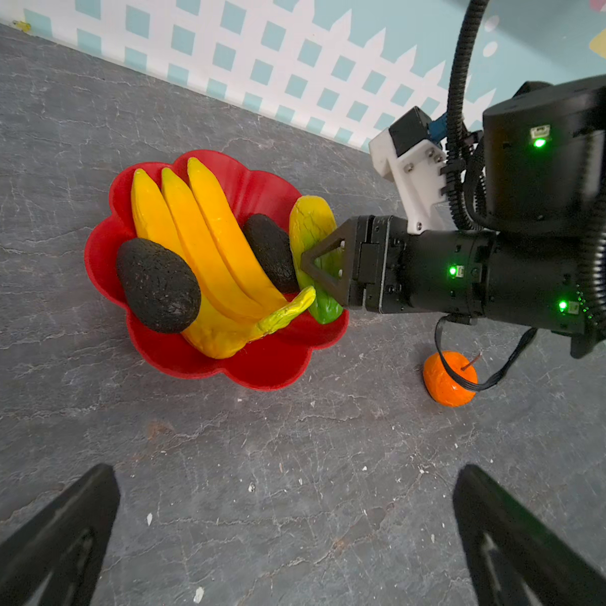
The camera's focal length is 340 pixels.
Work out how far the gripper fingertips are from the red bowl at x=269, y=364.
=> approx. 8 in
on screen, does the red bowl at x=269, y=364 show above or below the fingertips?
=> above
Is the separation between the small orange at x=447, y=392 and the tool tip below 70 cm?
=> yes
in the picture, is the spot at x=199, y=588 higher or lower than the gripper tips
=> lower
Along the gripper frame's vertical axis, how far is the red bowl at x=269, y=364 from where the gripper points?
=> down 4 in
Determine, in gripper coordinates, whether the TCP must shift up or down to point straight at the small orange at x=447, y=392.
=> down
